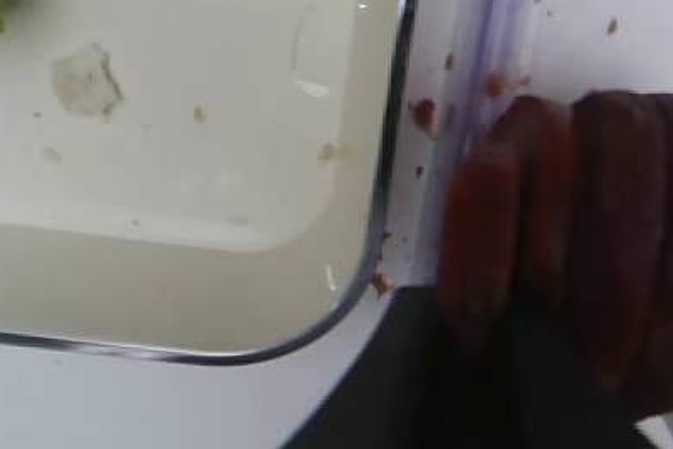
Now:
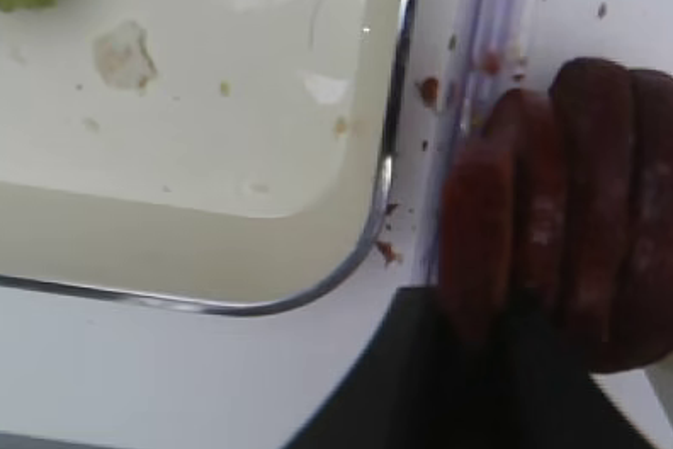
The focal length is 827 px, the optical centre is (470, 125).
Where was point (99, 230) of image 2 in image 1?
[63, 271]
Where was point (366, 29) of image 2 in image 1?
[355, 49]
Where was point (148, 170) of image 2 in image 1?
[116, 203]
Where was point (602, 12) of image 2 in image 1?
[612, 28]
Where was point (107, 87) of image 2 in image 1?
[68, 114]
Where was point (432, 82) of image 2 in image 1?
[428, 104]
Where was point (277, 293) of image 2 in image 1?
[262, 340]
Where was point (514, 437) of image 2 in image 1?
on the gripper
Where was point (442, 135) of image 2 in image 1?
[439, 160]
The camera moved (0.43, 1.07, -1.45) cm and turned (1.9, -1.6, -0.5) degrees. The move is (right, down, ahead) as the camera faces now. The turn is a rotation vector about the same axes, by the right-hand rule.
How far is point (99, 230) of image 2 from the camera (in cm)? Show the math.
Match in image 1: (63, 271)
Lens distortion: small
With the camera's turn undone = (63, 271) rotated by (-1.9, 1.6, 0.5) degrees = (87, 294)
Parallax in y = 294 - 230 = 64 px
Pixels from centre = 294 - 125 = 169 px
Depth = (focal length · move down - pixels from centre · move ahead) / parallax = (827 · 1.07 - 169 · (-1.45)) / 64 = (884.89 - (-245.05)) / 64 = 1129.94 / 64 = 17.7 cm
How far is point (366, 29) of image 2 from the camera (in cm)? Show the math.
Match in image 1: (355, 49)
Lens distortion: small
With the camera's turn undone = (355, 49) rotated by (-1.9, 1.6, 0.5) degrees = (379, 76)
Parallax in y = 76 - 29 = 47 px
Pixels from centre = 76 - 125 = -49 px
Depth = (focal length · move down - pixels from centre · move ahead) / parallax = (827 · 1.07 - (-49) · (-1.45)) / 47 = (884.89 - 71.05) / 47 = 813.84 / 47 = 17.3 cm
